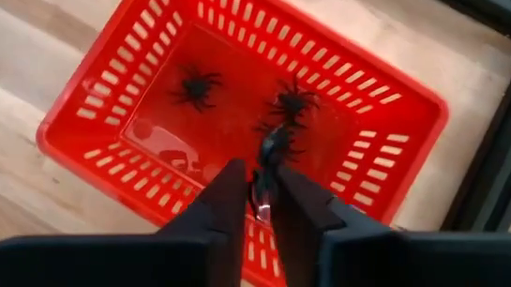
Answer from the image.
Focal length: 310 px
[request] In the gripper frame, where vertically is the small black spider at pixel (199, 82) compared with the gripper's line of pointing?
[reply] up: 1.0 centimeters
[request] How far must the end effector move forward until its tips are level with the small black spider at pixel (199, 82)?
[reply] 9.1 centimeters
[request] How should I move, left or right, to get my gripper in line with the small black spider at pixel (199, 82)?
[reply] left
